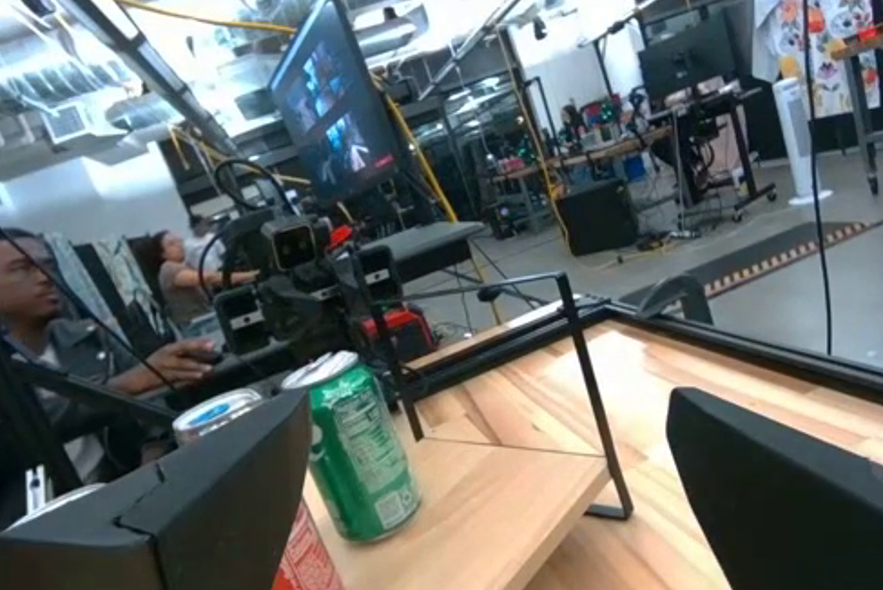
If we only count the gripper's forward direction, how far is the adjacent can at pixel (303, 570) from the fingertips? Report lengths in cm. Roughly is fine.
Looks like 12 centimetres.

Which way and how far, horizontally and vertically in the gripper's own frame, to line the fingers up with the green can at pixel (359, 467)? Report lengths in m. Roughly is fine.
To line the gripper up with the green can at pixel (359, 467) in its own frame, it should move 0.07 metres to the left and 0.18 metres down.

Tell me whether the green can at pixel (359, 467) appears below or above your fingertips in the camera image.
The green can at pixel (359, 467) appears below the fingertips in the camera image.

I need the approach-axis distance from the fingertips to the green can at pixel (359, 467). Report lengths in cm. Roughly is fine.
About 23 centimetres, forward only.

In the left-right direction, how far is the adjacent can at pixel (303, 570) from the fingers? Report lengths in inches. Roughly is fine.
Roughly 3 inches to the left for the adjacent can at pixel (303, 570).

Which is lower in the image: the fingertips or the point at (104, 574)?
In the image, the point at (104, 574) appears lower than the fingertips.

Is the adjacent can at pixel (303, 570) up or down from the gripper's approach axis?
In the tool frame, pointing straight at the adjacent can at pixel (303, 570) requires the gripper to move down.

